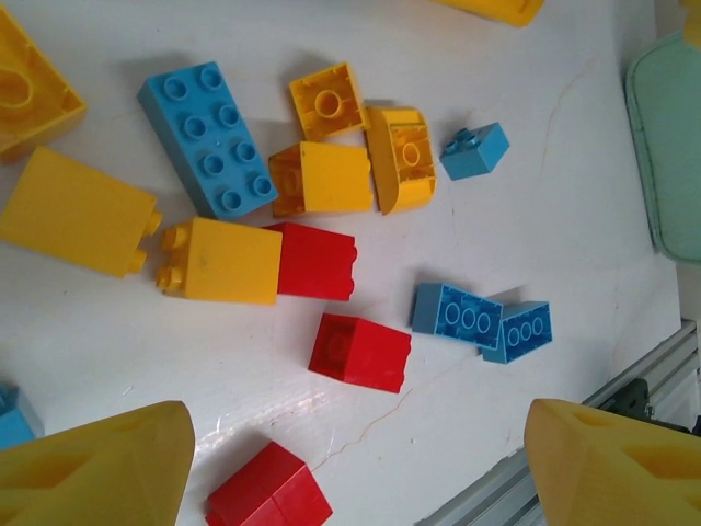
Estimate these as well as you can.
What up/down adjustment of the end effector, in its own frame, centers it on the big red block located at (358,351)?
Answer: Down 5.7 centimeters.
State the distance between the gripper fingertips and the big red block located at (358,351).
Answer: 11.5 centimeters.
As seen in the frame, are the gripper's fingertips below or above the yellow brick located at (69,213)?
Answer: Below.
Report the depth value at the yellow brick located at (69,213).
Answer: 13.9 centimeters.
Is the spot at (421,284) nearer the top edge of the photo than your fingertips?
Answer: Yes.
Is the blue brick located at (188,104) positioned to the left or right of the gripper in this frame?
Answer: Left.
